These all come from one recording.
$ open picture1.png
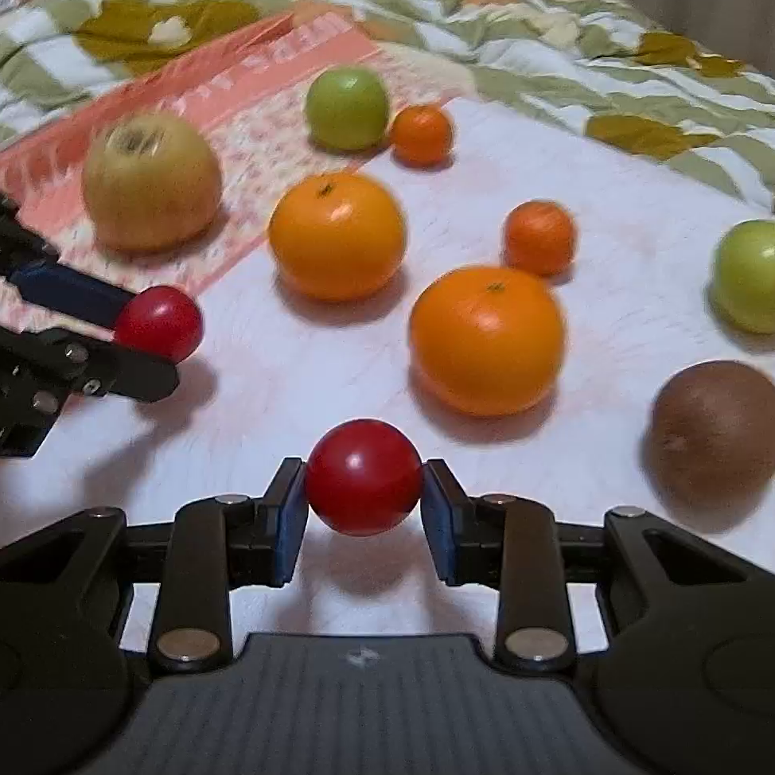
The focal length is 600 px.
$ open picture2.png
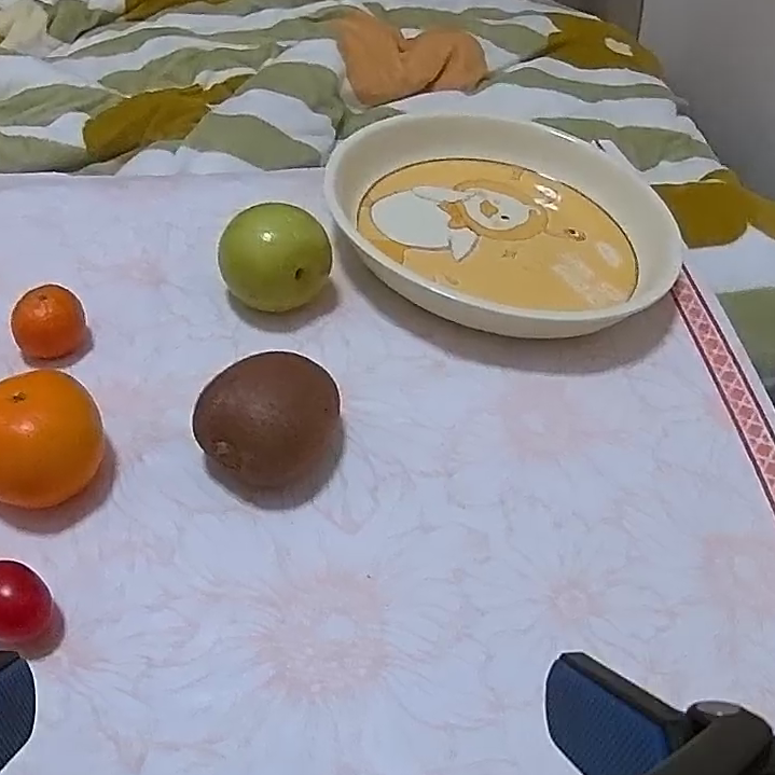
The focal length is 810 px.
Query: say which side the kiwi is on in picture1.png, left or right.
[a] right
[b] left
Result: a
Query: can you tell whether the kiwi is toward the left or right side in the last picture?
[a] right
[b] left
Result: b
